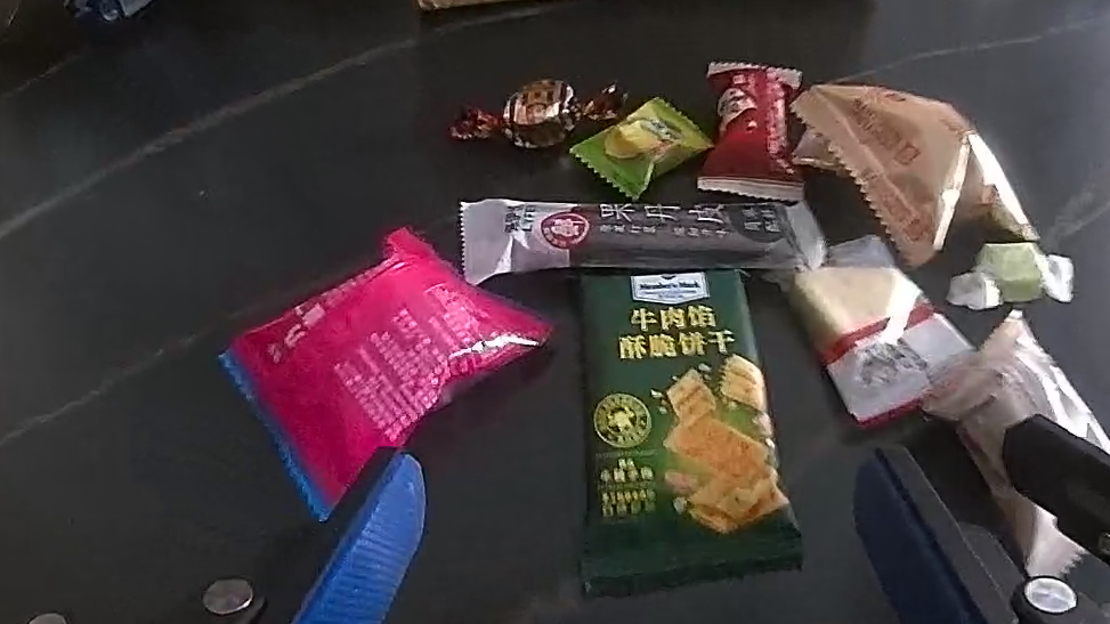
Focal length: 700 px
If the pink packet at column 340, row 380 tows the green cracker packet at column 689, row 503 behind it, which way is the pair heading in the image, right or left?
left
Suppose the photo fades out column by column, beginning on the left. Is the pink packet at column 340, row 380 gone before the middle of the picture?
yes
